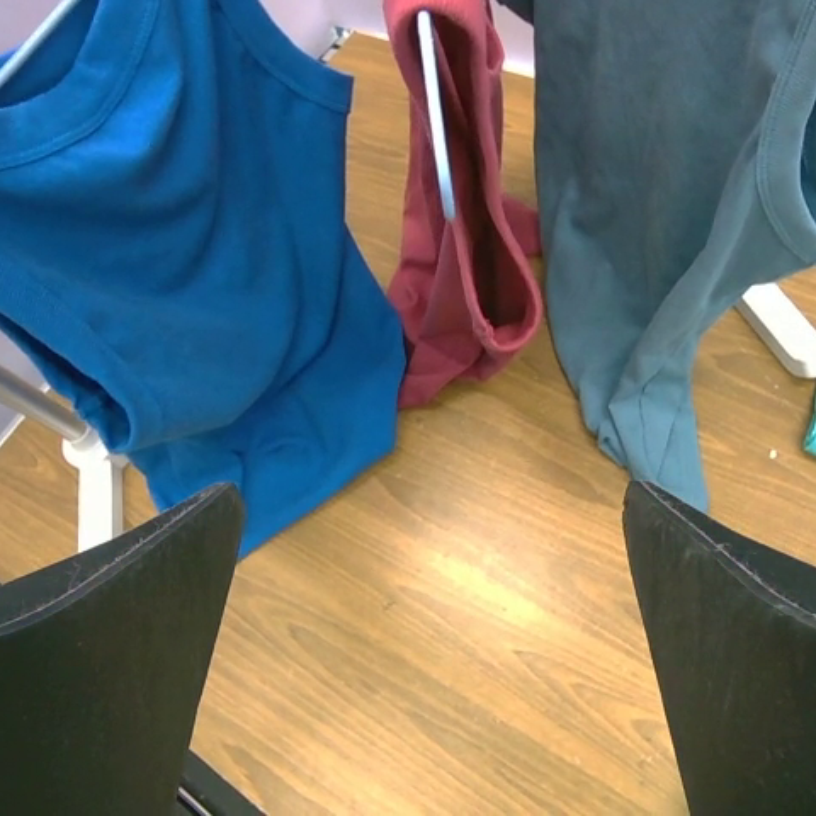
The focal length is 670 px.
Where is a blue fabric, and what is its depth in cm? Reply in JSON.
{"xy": [136, 208], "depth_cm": 33.8}
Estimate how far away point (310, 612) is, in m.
0.519
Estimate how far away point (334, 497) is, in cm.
55.5
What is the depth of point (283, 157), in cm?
45.1
